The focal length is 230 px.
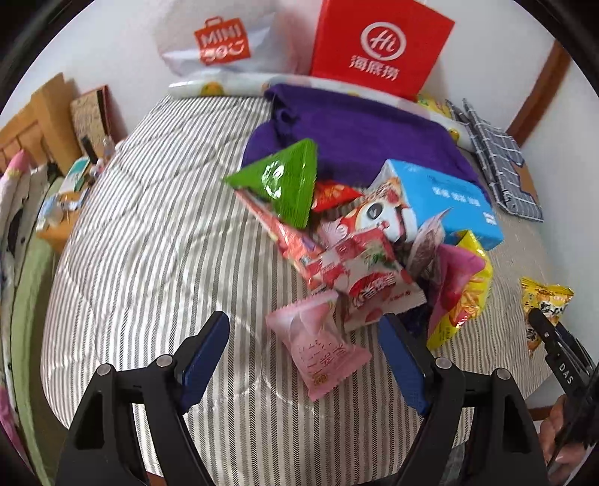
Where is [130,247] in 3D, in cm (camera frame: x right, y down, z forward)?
(-16.5, -0.7, 17.4)

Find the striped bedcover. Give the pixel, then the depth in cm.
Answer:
(150, 261), 17.3 cm

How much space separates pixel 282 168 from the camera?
0.572 feet

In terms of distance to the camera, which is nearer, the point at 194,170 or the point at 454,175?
the point at 194,170

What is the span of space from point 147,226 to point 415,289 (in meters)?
0.246

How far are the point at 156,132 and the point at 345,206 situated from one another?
302 mm

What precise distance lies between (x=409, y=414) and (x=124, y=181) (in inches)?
15.43

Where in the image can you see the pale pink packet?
(318, 348)

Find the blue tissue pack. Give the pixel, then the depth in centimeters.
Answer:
(445, 202), 19.1 centimeters

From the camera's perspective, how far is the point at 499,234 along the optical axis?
7.84 inches

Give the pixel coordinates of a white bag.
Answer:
[221, 45]

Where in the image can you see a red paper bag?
(377, 45)

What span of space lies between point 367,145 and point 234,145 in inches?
7.41

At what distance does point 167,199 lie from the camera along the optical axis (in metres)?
0.208

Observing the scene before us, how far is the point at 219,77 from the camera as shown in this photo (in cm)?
28.9

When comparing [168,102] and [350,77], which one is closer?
[168,102]

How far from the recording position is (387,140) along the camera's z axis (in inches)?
12.78

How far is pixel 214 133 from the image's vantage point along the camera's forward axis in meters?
0.271

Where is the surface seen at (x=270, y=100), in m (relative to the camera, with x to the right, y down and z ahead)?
(-0.057, -0.260, 0.324)

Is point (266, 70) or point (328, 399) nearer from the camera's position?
point (328, 399)

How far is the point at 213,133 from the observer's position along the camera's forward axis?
0.271 meters

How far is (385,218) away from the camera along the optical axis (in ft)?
0.544
